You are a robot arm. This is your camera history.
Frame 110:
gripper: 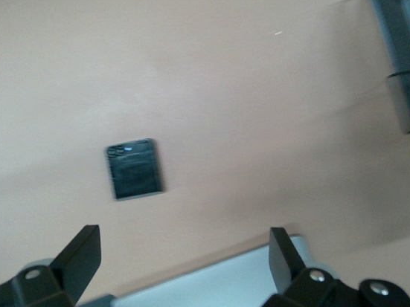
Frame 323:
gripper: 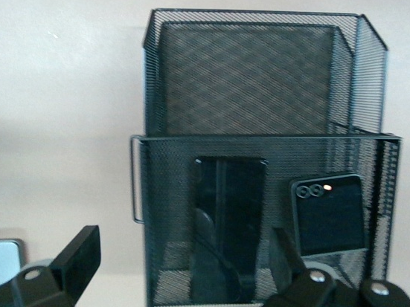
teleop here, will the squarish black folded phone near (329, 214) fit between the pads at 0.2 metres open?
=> Yes.
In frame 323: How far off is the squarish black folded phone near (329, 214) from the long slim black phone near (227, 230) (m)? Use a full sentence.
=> A string stretched from the long slim black phone near (227, 230) to the squarish black folded phone near (329, 214) would measure 0.104 metres.
